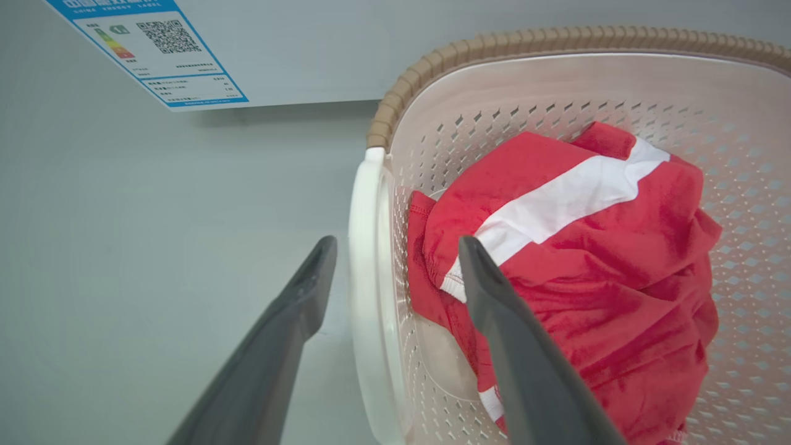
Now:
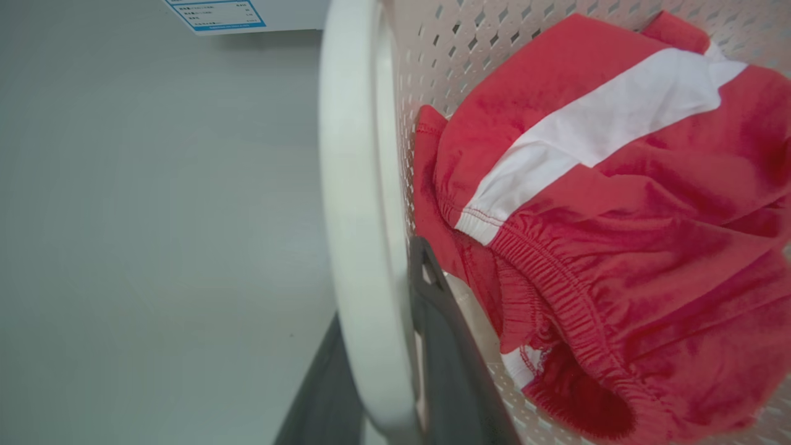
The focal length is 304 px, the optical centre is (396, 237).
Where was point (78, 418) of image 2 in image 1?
out of view
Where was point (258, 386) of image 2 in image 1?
out of view
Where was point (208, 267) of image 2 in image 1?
[195, 376]
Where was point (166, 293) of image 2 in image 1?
[143, 409]
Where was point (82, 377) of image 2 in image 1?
out of view
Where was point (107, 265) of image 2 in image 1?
[79, 372]
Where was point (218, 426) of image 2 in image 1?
out of view
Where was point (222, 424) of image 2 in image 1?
out of view
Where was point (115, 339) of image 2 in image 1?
out of view
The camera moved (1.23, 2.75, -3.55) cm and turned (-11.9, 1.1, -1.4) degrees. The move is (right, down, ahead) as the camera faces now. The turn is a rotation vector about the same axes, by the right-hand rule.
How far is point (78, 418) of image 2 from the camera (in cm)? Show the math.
In image 1: out of view, so can't triangulate
Estimated depth ≈ 27.0 cm
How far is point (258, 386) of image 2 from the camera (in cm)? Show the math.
In image 1: out of view, so can't triangulate
Estimated depth ≈ 27.1 cm
